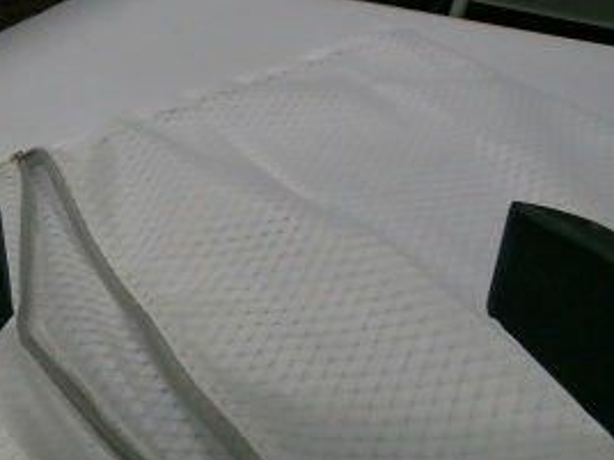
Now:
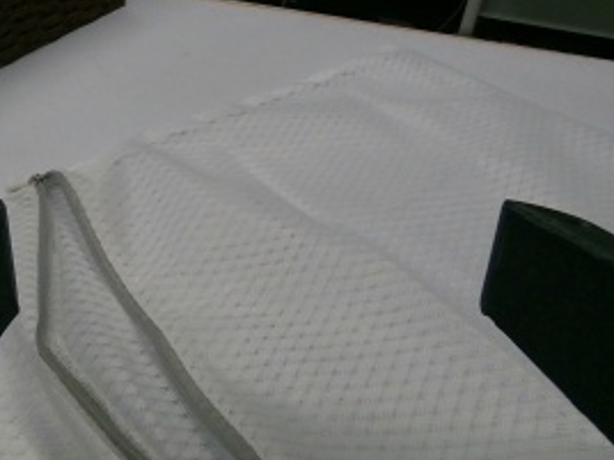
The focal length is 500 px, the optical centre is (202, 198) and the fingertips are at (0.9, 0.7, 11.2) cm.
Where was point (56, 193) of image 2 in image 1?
[39, 171]
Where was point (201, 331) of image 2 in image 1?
[192, 317]
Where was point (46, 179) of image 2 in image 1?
[30, 157]
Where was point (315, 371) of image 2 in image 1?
[310, 359]
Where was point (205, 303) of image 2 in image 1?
[195, 287]
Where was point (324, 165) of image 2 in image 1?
[318, 146]
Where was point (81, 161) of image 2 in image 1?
[66, 138]
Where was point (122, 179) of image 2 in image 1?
[110, 158]
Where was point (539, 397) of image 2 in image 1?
[541, 386]
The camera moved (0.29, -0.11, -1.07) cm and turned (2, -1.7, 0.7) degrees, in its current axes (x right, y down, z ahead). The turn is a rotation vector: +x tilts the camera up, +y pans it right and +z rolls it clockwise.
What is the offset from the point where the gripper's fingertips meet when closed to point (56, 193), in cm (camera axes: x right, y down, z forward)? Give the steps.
Same point in image 1: (39, 171)
Lens distortion: small
Without the rotation = (39, 171) rotated by (-2, 1.7, -0.7) degrees = (55, 191)
Parallax in y = 191 - 193 = -2 px, too small to triangulate
Depth: about 27.8 cm
Right of the camera = (x - centre x) * depth / focal length = (56 - 202) * 27.8 / 500 = -8.1 cm
Down from the camera = (y - centre y) * depth / focal length = (193 - 198) * 27.8 / 500 = -0.3 cm
Offset = (right, down, depth) - fingertips = (-8.1, -0.3, 27.8) - (0.9, 0.7, 11.2) = (-9.0, -1.0, 16.6) cm
Would closing now pinch that exact spot? no
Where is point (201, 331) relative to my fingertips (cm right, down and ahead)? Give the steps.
Same point in image 1: (192, 317)
Lens distortion: small
Without the rotation = (192, 317) rotated by (-2, 1.7, -0.7) degrees = (208, 336)
Parallax in x = 208 - 201 = 7 px, too small to triangulate
Depth: about 20.7 cm
Right of the camera = (x - centre x) * depth / focal length = (201 - 202) * 20.7 / 500 = 0.0 cm
Down from the camera = (y - centre y) * depth / focal length = (331 - 198) * 20.7 / 500 = 5.5 cm
Offset = (right, down, depth) - fingertips = (0.0, 5.5, 20.7) - (0.9, 0.7, 11.2) = (-0.9, 4.8, 9.5) cm
Would closing now pinch that exact spot? no
